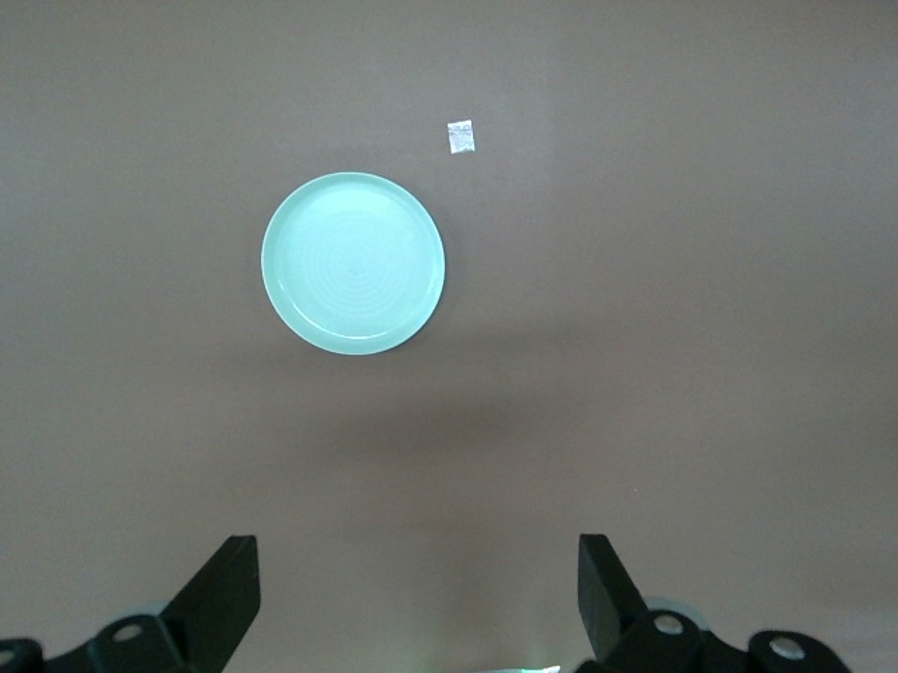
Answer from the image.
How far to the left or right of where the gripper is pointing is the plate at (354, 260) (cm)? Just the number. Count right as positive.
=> -9.3
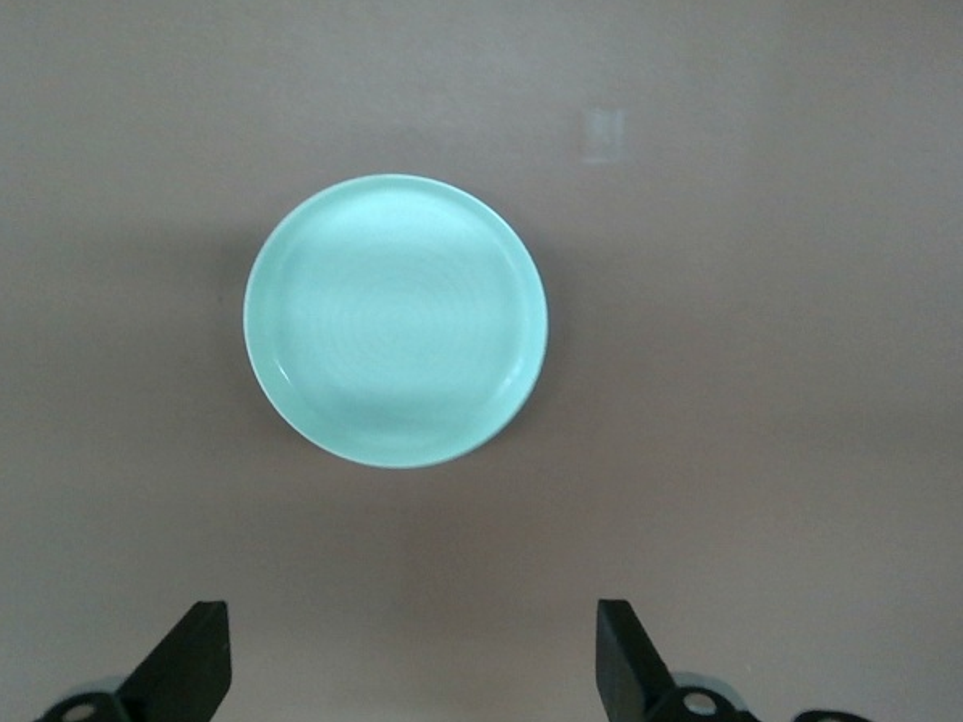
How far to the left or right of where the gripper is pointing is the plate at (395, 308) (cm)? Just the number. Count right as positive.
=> -2.6
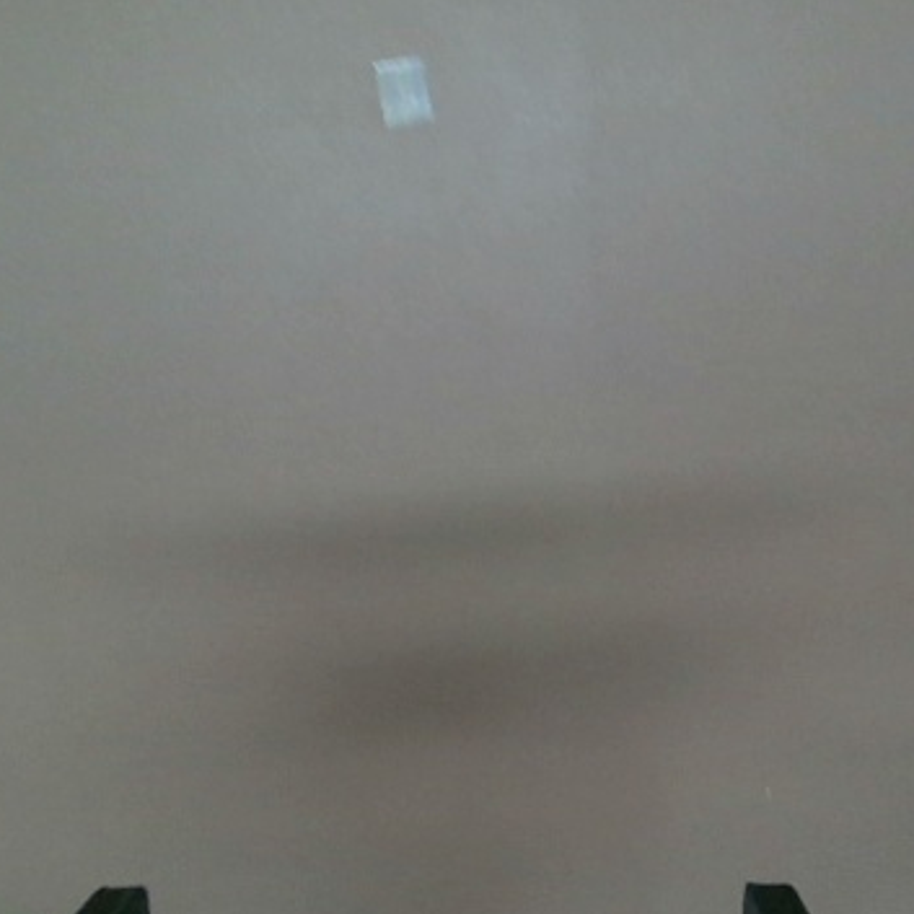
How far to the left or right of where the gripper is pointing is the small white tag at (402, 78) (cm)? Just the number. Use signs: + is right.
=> -4.5
